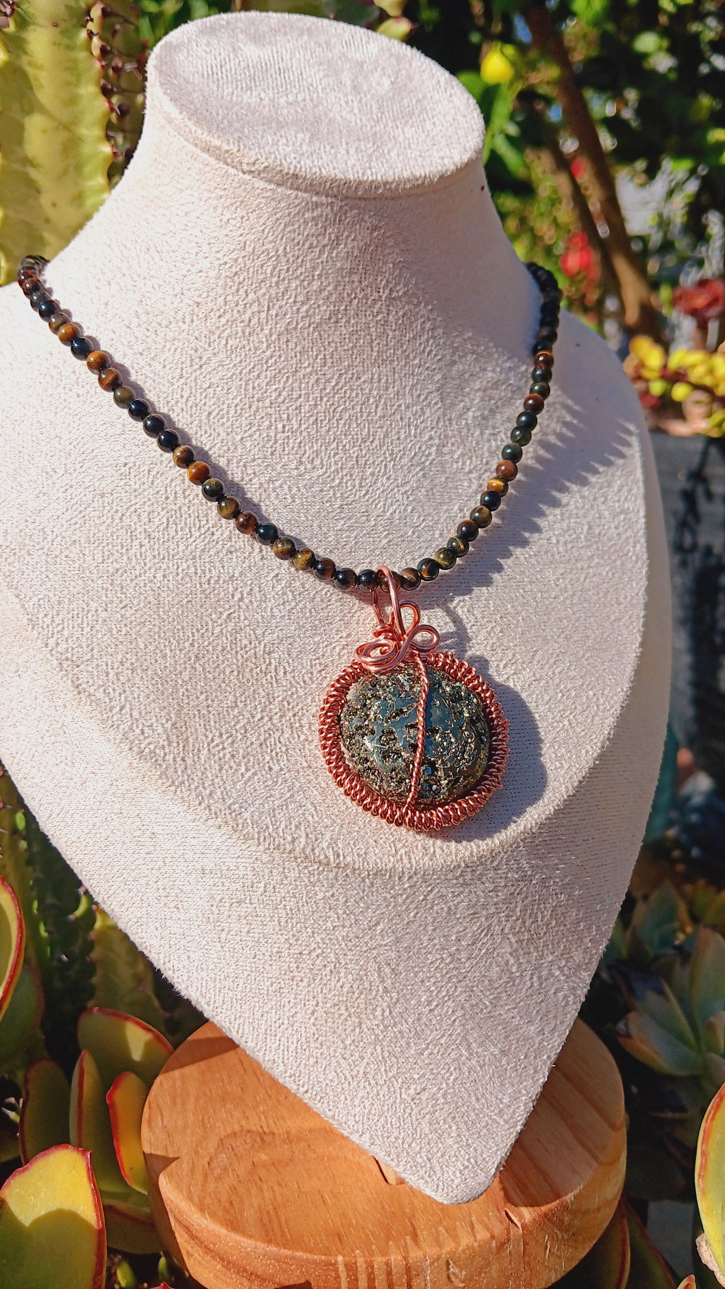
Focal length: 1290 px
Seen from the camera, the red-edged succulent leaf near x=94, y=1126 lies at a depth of 0.364 m.
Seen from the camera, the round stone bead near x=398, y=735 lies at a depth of 0.317 m.
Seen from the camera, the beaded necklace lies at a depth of 0.323 m.
